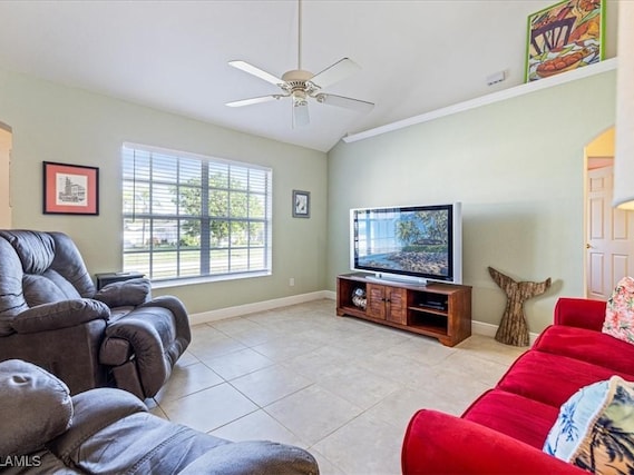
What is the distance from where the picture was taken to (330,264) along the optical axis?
17.3ft

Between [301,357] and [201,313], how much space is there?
169 cm

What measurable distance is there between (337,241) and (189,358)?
298 centimetres

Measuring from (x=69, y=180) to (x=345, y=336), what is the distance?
10.7 feet

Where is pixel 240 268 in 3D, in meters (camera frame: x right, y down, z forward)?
(-1.11, 0.45, 4.39)

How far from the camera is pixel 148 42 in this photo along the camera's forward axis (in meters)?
2.79

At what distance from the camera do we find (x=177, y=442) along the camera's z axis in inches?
38.2

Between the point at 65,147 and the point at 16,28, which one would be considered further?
the point at 65,147

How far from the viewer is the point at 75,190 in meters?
3.06

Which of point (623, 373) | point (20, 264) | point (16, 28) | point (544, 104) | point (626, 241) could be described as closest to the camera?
point (623, 373)

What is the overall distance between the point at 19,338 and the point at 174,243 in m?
2.04

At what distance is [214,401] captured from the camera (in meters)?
2.14

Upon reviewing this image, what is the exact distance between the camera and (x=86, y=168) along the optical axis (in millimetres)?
3107

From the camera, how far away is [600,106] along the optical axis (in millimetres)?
2659

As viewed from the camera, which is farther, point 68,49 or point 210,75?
point 210,75

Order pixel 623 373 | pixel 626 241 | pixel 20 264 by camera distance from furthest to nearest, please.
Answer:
pixel 626 241 > pixel 20 264 > pixel 623 373

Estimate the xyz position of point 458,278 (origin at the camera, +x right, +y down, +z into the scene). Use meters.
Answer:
(1.49, 0.43, 3.14)

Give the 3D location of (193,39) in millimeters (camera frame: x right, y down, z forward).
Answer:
(-1158, -1860, 2846)

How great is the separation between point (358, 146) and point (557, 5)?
2.65 metres

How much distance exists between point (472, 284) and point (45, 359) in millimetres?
3836

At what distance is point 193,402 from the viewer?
2.12 metres

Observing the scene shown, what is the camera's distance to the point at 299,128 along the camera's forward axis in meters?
4.39

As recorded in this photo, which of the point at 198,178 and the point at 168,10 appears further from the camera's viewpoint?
the point at 198,178
